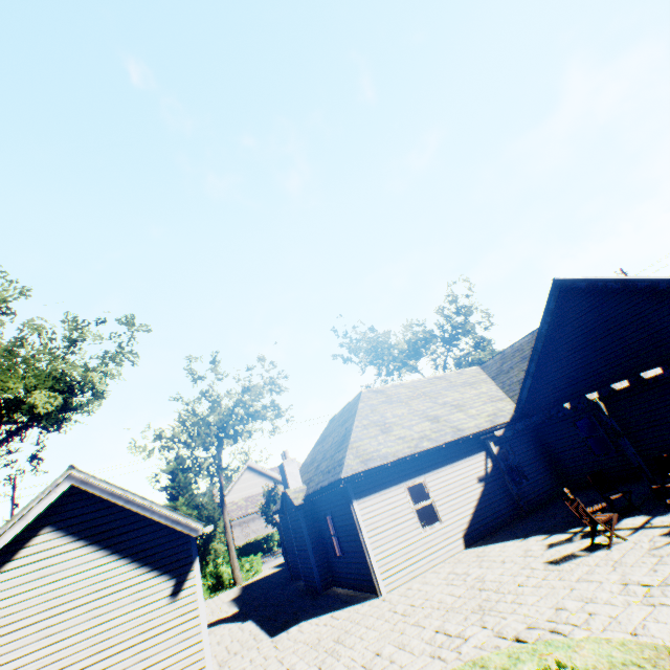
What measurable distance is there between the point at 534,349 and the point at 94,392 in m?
31.2

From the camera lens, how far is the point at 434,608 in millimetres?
7801

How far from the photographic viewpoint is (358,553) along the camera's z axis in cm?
1114

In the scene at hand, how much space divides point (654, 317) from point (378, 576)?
12668 millimetres

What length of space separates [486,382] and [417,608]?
14965mm

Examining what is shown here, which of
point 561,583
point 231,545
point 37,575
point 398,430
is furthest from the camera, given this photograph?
point 231,545

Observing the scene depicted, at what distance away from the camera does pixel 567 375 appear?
1425 cm

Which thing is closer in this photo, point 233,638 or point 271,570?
point 233,638

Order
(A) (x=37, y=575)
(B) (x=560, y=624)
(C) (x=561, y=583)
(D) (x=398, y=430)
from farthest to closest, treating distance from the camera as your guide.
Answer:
(D) (x=398, y=430) → (A) (x=37, y=575) → (C) (x=561, y=583) → (B) (x=560, y=624)

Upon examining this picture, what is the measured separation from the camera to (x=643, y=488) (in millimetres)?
11031

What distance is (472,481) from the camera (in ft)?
43.4

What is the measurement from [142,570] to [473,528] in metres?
10.6

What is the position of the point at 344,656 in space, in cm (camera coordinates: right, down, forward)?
(21, 682, 709)

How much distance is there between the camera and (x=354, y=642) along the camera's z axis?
762 centimetres

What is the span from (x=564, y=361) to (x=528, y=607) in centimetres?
1084

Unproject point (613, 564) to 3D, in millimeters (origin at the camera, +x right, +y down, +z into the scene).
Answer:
(5631, 4638, 6762)

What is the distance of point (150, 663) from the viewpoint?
7645 mm

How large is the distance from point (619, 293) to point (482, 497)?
30.3 feet

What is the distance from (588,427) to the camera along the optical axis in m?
18.3

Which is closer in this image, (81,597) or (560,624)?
(560,624)

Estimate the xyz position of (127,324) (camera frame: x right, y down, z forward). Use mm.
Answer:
(-16138, -854, 26016)

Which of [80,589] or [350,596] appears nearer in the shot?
[80,589]

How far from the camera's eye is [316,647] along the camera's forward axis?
26.6 feet
